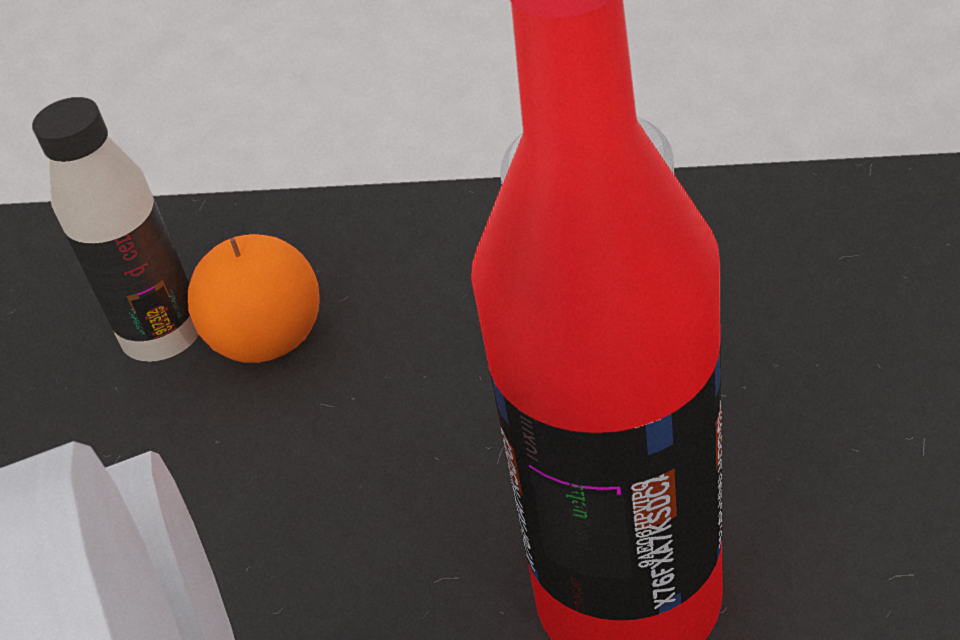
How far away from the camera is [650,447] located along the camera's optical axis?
0.41 m

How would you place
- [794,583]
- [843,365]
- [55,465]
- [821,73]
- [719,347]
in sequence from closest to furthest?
[55,465], [719,347], [794,583], [843,365], [821,73]

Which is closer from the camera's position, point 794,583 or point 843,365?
point 794,583

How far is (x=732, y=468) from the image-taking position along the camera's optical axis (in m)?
0.57

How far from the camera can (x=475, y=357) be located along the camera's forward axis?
2.082 ft

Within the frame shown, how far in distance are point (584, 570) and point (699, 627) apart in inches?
2.77

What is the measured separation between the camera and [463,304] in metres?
0.66

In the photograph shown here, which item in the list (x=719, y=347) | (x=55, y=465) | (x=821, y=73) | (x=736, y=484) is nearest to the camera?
(x=55, y=465)

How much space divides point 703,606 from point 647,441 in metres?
0.12

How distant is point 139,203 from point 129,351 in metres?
0.09

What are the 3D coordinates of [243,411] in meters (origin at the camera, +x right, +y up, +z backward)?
(-0.114, -0.044, -0.631)

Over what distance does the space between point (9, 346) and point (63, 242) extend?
7.9 cm

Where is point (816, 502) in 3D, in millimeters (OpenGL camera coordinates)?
(142, -77, -551)

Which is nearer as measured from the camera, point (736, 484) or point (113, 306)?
point (736, 484)

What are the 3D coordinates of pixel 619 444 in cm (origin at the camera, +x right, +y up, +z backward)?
(4.3, -3.9, -40.5)

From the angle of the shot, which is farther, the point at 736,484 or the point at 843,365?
the point at 843,365

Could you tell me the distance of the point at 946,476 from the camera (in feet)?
1.81

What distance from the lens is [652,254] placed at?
1.207 ft

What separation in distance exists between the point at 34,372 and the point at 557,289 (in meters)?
0.39

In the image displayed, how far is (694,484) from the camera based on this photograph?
0.44m

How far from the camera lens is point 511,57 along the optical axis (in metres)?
1.99

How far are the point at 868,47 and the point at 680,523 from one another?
1585 millimetres

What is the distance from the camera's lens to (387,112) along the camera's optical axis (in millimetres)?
1932
